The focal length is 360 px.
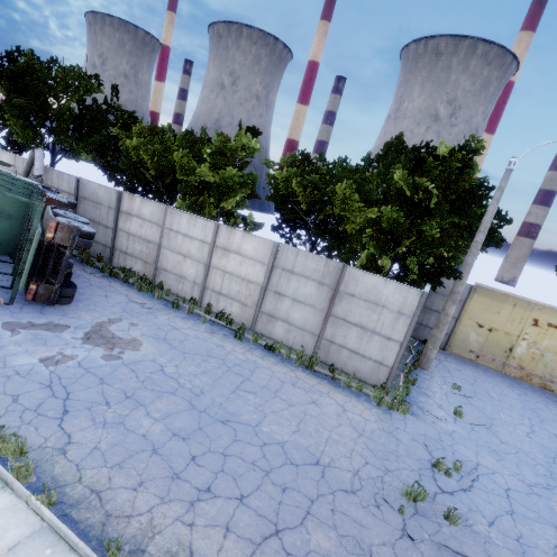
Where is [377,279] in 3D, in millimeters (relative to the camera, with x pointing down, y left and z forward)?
(57, -3340, 12410)

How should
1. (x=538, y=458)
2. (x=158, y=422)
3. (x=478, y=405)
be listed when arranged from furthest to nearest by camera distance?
(x=478, y=405), (x=538, y=458), (x=158, y=422)

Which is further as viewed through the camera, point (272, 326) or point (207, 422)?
point (272, 326)

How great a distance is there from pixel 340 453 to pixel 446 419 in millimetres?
5217

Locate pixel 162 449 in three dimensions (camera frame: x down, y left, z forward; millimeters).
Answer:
(3480, 2359, 6973)

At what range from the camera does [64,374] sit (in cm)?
836

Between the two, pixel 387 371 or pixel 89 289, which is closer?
pixel 387 371

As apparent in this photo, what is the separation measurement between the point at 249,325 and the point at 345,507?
8.45 m

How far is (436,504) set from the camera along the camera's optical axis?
770 cm

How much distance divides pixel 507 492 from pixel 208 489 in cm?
759

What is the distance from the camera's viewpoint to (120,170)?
77.1 feet

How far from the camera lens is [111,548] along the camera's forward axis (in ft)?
15.2

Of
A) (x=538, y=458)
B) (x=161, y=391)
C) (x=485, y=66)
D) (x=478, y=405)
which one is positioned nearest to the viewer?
(x=161, y=391)

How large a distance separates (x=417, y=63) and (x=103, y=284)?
8876 cm

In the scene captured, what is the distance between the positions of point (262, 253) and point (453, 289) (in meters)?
8.04

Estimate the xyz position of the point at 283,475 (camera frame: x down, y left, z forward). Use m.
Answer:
(4.12, -0.10, 7.29)

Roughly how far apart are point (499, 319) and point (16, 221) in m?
22.8

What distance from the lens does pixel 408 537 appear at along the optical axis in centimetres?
671

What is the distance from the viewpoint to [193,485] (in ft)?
20.9

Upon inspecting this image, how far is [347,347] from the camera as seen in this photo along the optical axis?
13.0 metres

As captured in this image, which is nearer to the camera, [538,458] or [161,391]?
[161,391]

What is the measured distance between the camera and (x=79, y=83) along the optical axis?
25182 millimetres

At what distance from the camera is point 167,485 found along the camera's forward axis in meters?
6.19
